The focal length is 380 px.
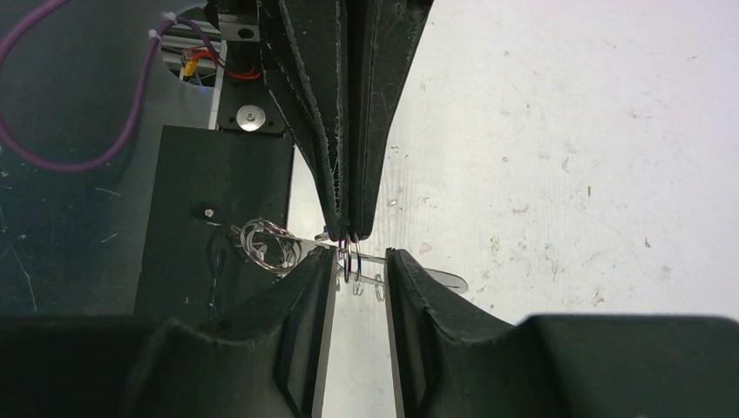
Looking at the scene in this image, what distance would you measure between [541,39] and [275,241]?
40.9 cm

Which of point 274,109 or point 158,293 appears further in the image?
point 274,109

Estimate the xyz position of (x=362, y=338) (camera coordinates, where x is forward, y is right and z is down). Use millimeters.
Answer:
(380, -4, 131)

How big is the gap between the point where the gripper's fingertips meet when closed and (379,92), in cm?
6.4

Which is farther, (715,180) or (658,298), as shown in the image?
(715,180)

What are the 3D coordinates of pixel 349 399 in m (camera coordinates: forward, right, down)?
(0.368, -0.017, 0.186)

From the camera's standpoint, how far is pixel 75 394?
0.099 feet

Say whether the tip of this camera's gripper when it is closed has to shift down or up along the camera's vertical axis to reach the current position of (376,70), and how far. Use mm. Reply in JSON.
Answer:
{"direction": "up", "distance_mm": 59}

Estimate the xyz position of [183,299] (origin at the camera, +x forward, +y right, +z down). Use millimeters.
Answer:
(359, -175, 87)

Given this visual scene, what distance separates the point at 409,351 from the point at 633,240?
1.490 feet

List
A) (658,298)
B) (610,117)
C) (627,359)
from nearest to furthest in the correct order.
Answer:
(627,359) < (658,298) < (610,117)

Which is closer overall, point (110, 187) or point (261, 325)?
point (261, 325)

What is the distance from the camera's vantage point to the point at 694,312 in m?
0.439

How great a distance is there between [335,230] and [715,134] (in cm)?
59.5

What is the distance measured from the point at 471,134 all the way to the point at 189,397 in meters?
0.431

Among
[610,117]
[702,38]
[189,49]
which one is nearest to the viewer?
[189,49]

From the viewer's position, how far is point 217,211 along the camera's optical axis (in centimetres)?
37.6

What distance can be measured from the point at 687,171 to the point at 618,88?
0.136 m

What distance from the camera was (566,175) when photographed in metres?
0.445

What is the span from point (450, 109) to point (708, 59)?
1.262ft

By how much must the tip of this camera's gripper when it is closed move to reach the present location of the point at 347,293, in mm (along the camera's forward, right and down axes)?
(235, -17, 69)

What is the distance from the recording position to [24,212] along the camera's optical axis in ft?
1.166

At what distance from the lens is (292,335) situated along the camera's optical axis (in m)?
0.084

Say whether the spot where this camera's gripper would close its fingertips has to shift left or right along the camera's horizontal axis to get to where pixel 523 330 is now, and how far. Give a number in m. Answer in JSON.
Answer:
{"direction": "right", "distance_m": 0.020}

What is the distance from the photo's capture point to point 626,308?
1.402 ft

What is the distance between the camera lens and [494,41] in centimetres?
46.4

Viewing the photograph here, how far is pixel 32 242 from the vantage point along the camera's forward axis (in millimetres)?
352
